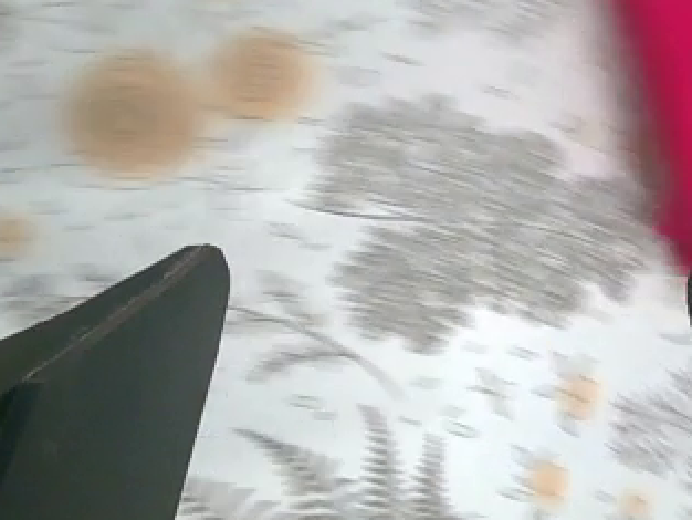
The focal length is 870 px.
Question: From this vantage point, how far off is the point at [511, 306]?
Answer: 31.5 cm.

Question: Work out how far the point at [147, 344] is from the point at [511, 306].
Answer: 21.3 cm.

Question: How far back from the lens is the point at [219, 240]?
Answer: 29.0 cm.

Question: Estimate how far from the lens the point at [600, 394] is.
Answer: 33.0 cm.

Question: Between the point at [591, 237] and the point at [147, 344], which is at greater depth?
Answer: The point at [591, 237].

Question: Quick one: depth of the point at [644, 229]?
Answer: 32.0 cm.

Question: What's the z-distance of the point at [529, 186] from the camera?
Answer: 30.7 cm.

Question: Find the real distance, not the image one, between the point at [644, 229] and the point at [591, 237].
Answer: 2.3 cm.

